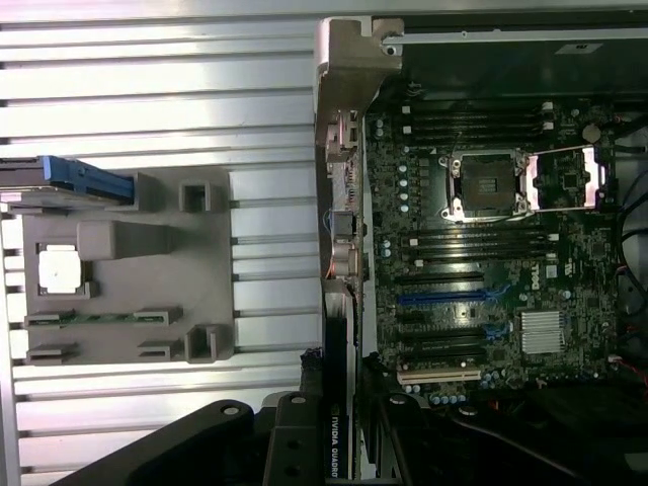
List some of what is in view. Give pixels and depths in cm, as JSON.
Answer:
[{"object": "narrow green memory stick", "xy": [96, 317], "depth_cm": 41.5}]

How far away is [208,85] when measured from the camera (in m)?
0.428

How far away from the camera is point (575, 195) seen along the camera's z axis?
0.423 m

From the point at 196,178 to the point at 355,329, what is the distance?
0.336 meters

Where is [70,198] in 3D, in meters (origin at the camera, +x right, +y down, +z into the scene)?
(-0.214, -0.041, 0.334)

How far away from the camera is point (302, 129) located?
0.433m

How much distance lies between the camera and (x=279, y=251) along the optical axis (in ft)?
1.435

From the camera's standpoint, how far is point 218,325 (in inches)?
16.98

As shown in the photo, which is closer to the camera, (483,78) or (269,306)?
(483,78)

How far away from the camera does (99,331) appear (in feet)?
1.394

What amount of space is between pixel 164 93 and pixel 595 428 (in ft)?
1.704

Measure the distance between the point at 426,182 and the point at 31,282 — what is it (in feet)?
1.413

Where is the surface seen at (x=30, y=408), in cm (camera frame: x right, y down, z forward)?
(-32.2, 17.7, 43.4)

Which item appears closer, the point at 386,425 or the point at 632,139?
the point at 386,425

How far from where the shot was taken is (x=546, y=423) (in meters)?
0.362

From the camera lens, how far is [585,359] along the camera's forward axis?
0.431 m

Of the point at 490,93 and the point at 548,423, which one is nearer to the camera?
the point at 548,423

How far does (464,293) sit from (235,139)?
29.6 cm
